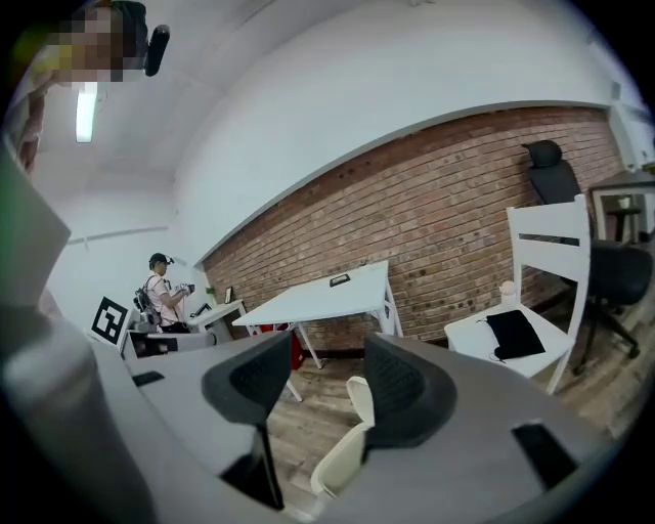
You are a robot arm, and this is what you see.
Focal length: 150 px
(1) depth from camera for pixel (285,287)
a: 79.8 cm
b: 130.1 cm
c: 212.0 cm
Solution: b
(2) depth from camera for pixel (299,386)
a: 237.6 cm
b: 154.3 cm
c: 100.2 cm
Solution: c
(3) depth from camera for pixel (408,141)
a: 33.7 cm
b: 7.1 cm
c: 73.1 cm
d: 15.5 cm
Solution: c
